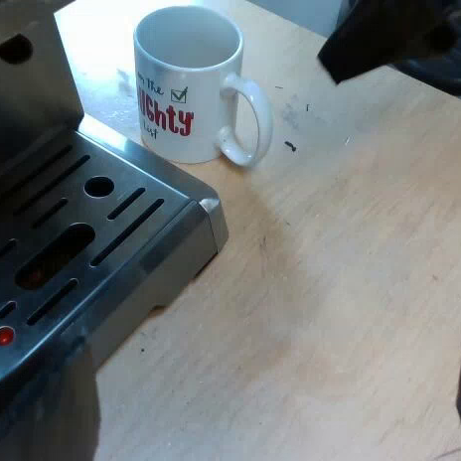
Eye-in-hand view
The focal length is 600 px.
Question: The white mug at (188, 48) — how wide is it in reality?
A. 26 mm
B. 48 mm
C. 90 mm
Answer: C. 90 mm

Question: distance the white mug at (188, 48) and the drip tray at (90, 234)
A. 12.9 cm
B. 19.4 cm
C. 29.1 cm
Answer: B. 19.4 cm

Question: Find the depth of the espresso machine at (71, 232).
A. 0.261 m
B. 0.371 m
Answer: B. 0.371 m

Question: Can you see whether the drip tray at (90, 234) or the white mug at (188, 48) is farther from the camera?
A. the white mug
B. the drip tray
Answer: A. the white mug

